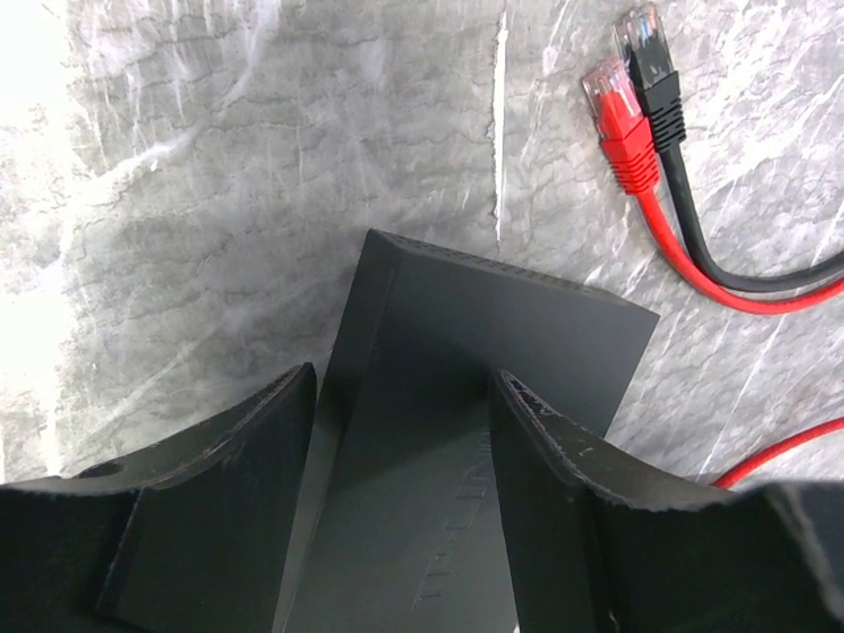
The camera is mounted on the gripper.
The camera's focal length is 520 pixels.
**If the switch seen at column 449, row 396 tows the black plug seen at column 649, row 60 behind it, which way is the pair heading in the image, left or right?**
left

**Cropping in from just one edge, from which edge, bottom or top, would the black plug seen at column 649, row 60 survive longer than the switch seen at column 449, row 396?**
bottom

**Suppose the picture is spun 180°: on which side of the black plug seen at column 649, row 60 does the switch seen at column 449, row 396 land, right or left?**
right

